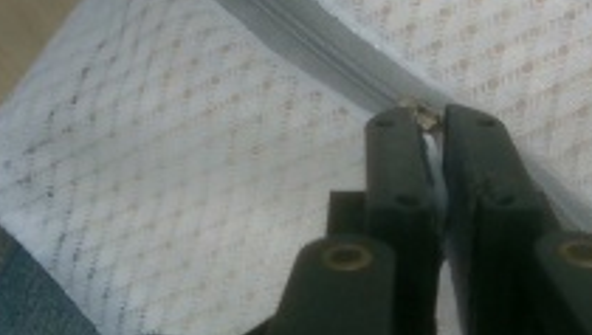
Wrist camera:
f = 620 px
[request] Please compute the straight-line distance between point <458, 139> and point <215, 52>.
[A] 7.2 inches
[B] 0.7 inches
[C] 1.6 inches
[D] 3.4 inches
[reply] D
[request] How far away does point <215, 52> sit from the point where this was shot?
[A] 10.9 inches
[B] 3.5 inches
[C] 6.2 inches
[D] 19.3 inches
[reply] C
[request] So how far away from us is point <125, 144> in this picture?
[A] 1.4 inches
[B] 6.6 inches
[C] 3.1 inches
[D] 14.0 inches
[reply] B
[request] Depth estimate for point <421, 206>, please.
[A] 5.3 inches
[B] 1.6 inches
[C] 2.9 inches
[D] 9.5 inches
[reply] C
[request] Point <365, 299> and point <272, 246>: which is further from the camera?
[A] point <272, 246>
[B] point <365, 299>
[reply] A
